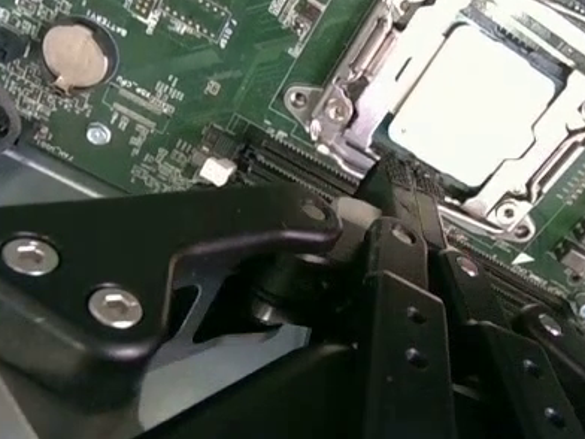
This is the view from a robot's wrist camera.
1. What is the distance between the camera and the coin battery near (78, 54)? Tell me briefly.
Its depth is about 190 millimetres.
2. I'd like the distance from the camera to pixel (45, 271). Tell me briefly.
Roughly 73 millimetres from the viewpoint.
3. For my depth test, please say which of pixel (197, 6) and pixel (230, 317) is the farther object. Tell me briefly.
Pixel (197, 6), by depth.
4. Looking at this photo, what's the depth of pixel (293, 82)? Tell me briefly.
Maybe 193 millimetres.
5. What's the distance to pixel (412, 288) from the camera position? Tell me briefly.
Its depth is about 97 millimetres.
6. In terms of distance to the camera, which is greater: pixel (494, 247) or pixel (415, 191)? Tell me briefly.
My answer is pixel (494, 247).
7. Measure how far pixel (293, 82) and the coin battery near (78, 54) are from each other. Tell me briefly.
66 millimetres or so.
